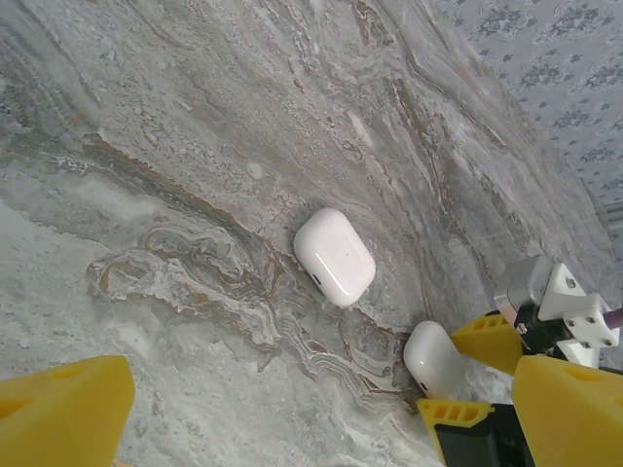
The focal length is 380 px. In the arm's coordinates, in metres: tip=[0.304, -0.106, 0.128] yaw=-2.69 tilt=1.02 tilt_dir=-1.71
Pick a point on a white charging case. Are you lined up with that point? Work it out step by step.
White charging case: pixel (334, 255)
Where the gripper would land if lowered vertically: (151, 369)
Gap right in the image ≈ 0.094 m
Gap up in the image ≈ 0.066 m
Image right, in the arm's axes = (cos(yaw), sin(yaw)) = (cos(-2.69), sin(-2.69)) = (-0.900, -0.436)
Image up, in the arm's axes = (-sin(yaw), cos(yaw)) = (0.436, -0.900)
Move = gap right * image right + gap up * image up = 0.094 * (-0.900, -0.436) + 0.066 * (0.436, -0.900) = (-0.056, -0.100) m
Target = tip + move = (0.304, -0.106) + (-0.056, -0.100) = (0.248, -0.206) m
Length of the move = sqrt((-0.056)^2 + (-0.100)^2) = 0.115 m
Lined up (within 0.02 m)? 0.115 >= 0.02, so no
